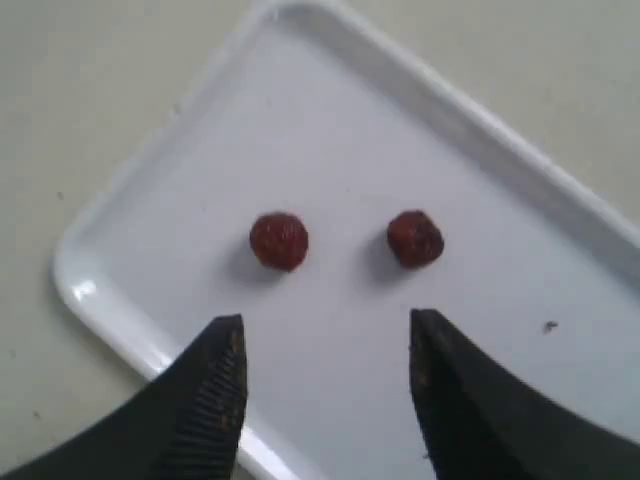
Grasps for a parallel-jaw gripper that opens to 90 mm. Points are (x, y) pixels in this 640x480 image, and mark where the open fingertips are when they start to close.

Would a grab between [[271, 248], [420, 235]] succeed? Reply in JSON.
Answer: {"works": false, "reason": "finger_hits_object"}

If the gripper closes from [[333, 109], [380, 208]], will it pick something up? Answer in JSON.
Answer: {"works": false, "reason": "misses"}

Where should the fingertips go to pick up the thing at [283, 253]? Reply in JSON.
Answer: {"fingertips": [[262, 192], [302, 292]]}

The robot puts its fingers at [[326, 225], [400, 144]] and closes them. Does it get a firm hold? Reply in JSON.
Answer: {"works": false, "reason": "misses"}

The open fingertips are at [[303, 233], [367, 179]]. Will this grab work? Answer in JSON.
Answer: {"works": false, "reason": "misses"}

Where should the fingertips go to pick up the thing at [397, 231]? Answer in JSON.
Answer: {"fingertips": [[381, 278], [444, 197]]}

